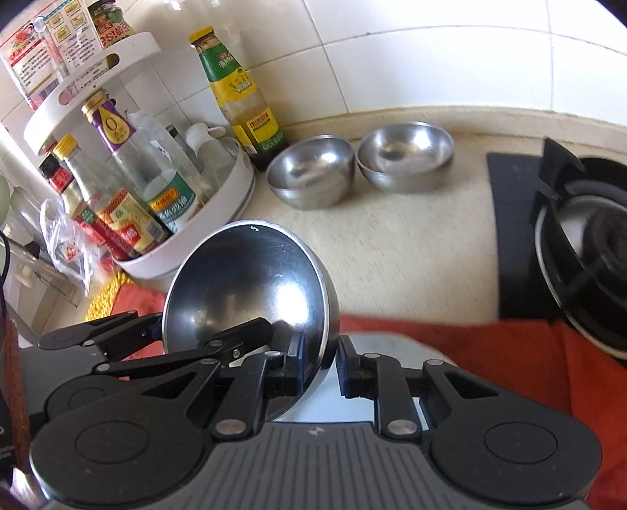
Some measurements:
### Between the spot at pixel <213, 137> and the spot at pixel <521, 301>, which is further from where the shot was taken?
The spot at pixel <213, 137>.

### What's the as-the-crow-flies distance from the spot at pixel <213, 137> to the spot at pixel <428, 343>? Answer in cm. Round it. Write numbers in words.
Fifty centimetres.

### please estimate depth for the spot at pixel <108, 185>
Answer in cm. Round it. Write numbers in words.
Twenty-nine centimetres.

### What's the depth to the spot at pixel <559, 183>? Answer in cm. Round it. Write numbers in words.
Twenty centimetres.

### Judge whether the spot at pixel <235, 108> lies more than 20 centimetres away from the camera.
Yes.

